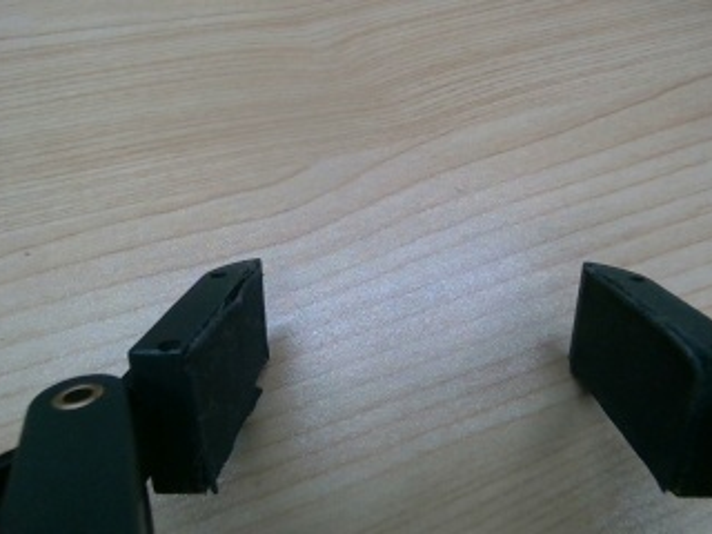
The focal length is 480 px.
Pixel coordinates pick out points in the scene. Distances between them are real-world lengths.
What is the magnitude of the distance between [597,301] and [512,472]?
0.124 feet

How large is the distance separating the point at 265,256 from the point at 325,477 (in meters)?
0.052

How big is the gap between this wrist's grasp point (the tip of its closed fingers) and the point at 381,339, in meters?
0.014

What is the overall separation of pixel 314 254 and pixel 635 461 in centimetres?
8.2

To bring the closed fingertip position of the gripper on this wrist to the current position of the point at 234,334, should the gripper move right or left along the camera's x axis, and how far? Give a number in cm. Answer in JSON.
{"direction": "left", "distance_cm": 3.3}

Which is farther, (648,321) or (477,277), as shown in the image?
(477,277)

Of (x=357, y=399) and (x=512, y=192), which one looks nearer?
(x=357, y=399)

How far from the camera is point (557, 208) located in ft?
0.410

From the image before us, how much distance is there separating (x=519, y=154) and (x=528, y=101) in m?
0.023

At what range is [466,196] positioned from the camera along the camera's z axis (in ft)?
0.417

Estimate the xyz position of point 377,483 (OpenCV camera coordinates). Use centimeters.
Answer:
(0.4, 4.2, 9.2)

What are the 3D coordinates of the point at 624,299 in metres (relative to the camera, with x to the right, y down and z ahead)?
(0.042, 0.005, 0.074)

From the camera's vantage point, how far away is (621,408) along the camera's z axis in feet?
0.247

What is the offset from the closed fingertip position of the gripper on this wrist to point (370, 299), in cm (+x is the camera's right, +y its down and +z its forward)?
(-1.1, 0.1, 0.0)

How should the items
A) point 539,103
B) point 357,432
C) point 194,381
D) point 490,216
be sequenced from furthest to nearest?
point 539,103, point 490,216, point 357,432, point 194,381

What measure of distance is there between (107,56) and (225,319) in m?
0.128

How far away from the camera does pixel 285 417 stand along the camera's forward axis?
9.9cm

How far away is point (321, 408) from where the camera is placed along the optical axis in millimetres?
100

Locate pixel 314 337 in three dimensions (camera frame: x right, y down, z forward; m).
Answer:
(-0.009, 0.016, 0.108)

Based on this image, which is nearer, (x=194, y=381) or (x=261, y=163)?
(x=194, y=381)

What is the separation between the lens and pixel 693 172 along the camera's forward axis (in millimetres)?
130

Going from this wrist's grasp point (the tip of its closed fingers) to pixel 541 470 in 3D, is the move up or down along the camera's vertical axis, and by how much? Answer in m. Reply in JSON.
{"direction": "down", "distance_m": 0.034}

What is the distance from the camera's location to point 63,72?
0.153 m

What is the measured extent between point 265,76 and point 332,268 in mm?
72

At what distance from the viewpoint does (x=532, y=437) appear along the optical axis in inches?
3.79

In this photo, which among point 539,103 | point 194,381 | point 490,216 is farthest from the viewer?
point 539,103

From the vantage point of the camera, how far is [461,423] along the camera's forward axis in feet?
0.321
